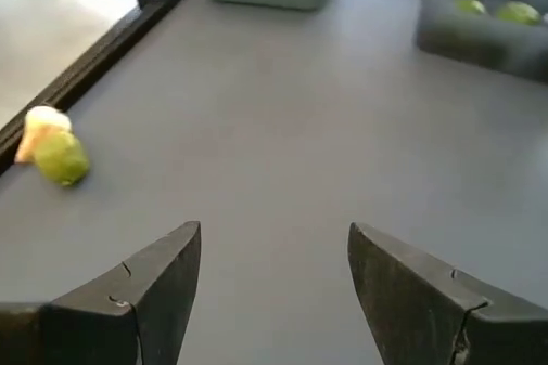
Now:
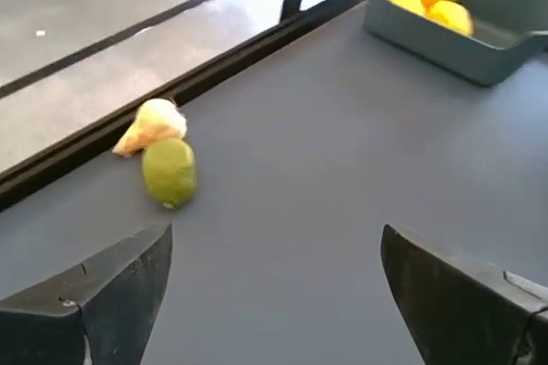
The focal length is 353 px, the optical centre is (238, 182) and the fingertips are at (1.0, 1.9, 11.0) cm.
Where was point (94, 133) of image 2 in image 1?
out of view
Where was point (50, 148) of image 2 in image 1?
out of view
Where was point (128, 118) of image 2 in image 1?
[21, 132]
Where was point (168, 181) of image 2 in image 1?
[56, 162]
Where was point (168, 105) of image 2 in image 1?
[47, 109]
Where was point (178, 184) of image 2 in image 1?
[65, 162]
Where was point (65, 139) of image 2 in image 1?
out of view
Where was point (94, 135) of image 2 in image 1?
out of view
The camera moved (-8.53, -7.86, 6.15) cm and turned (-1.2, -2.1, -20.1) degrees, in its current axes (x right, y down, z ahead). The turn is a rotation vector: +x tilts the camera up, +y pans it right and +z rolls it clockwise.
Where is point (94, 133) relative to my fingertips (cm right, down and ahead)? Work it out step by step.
Same point in image 1: out of view, so can't triangulate
Estimated depth ≈ 31.0 cm
Right of the camera = (x − centre x) × depth / focal length = (94 − 238) × 31.0 / 353 = -12.6 cm
Down from the camera = (y − centre y) × depth / focal length = (133 − 182) × 31.0 / 353 = -4.3 cm
From the fingertips = (right, down, depth) − fingertips = (-12.6, -4.3, 31.0) − (1.0, 1.9, 11.0) = (-13.6, -6.2, 20.0) cm
Between the fingers? no
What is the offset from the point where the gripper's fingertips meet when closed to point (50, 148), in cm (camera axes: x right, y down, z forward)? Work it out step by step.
Same point in image 1: out of view, so can't triangulate
Estimated depth ≈ 29.9 cm
Right of the camera ≈ -16.1 cm
Down from the camera ≈ -2.8 cm
From the fingertips = (right, down, depth) − fingertips = (-16.1, -2.8, 29.9) − (1.0, 1.9, 11.0) = (-17.1, -4.7, 18.9) cm
Between the fingers? no
